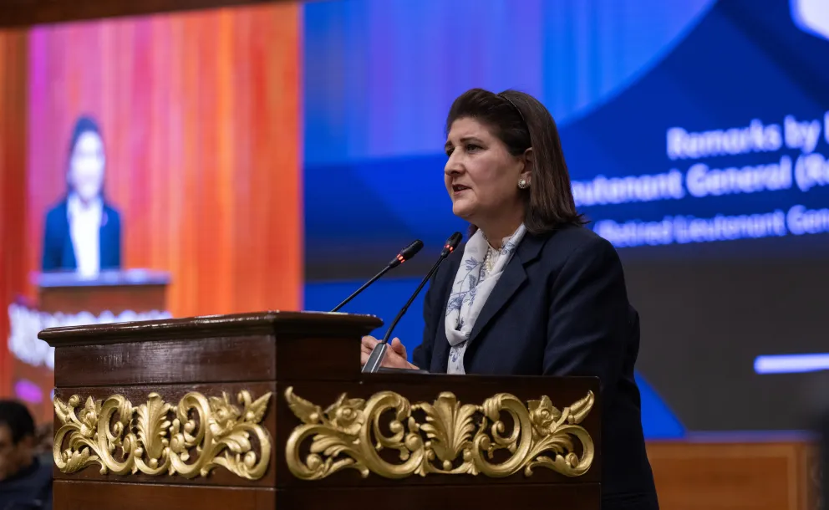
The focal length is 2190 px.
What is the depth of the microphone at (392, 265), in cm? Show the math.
Opposite edges: (332, 311), (422, 241)
Physical span parallel to the image plane ≈ 23.5 cm
Span in pixels = √((422 - 332)² + (311 - 241)²) = 114 px
Distance = focal length × physical span / span in pixels = 2190 × 23.5 / 114 = 451.4 cm
